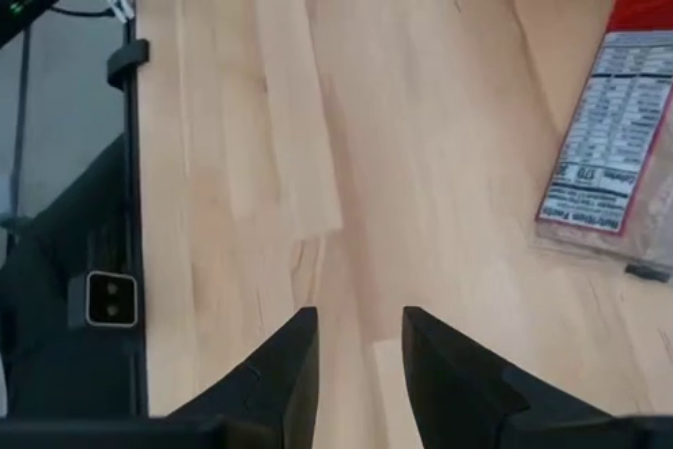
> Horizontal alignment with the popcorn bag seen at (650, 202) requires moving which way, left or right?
Relative to the end effector, the popcorn bag seen at (650, 202) falls on the right.
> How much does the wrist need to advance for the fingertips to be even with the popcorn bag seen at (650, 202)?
Measured along the approach axis, the fingertips are short of the popcorn bag seen at (650, 202) by 10.7 centimetres.
